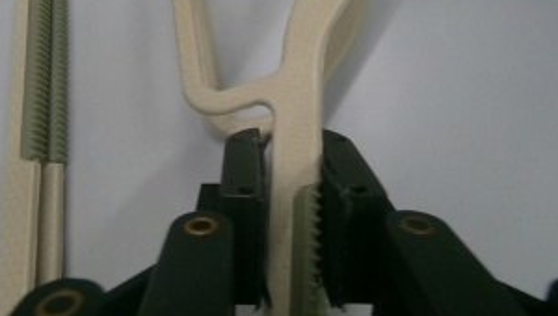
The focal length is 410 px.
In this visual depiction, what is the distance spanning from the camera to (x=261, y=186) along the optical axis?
79mm

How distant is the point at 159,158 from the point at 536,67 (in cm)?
12.8

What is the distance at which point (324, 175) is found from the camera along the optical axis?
0.08 m

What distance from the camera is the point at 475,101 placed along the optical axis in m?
0.14

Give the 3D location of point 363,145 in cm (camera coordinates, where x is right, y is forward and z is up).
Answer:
(2.5, 12.7, 0.4)

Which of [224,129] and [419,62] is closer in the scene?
[224,129]

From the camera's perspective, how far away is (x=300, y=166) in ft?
0.28

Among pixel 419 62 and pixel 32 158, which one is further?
pixel 419 62

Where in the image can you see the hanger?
[304, 56]

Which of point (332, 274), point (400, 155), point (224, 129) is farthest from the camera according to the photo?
point (400, 155)

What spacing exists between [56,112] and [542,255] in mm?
148

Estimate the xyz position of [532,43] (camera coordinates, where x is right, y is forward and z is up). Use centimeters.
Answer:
(8.7, 14.5, 4.0)

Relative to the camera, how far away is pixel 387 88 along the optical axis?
13.4 centimetres

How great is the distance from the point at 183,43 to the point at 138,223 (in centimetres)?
5.8

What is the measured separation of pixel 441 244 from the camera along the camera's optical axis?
0.07 meters

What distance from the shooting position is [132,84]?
12.6 centimetres

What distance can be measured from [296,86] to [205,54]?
5.1cm

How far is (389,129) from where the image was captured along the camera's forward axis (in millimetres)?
129
